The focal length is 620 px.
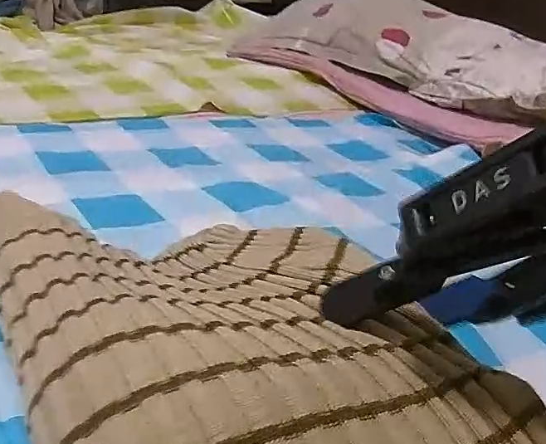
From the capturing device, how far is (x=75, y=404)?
6.83 inches

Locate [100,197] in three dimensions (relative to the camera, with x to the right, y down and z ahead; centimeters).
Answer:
(-13.2, -2.1, 46.8)

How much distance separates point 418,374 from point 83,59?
2.745 feet

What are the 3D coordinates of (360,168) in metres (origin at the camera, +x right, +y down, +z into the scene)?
(0.091, -0.056, 0.641)

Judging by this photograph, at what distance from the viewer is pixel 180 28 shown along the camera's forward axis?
1.344m

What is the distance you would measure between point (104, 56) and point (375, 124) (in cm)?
43.1

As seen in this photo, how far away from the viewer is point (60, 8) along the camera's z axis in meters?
1.957

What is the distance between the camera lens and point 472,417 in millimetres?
192

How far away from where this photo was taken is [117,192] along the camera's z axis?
479 mm

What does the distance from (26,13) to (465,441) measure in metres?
2.034

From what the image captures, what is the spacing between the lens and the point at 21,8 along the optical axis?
5.643 ft

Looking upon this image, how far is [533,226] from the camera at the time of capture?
0.179m

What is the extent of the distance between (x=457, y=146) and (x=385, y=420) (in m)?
0.579

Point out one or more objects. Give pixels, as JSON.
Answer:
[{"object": "beige striped knit", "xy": [245, 376]}]

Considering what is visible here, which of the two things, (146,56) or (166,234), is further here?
(146,56)

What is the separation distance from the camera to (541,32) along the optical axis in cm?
101.3

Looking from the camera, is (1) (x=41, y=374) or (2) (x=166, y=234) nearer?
(1) (x=41, y=374)
